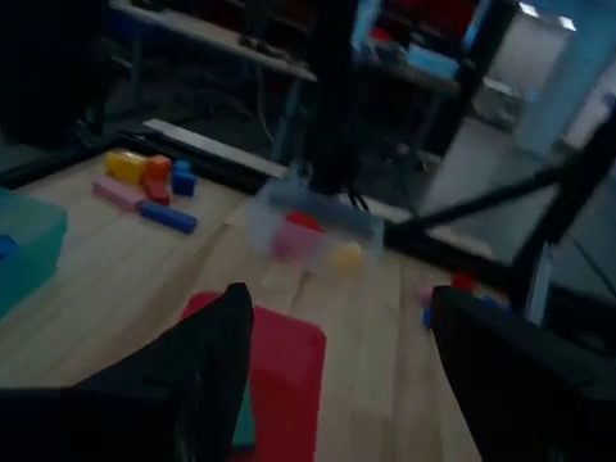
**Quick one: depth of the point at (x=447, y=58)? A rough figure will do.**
243 cm

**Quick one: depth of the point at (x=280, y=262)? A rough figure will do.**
58 cm

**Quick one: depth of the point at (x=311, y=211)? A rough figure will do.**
67 cm

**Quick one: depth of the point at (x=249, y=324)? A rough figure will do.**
10 cm

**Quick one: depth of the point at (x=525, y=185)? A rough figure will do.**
63 cm

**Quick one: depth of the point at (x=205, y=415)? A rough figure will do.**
7 cm

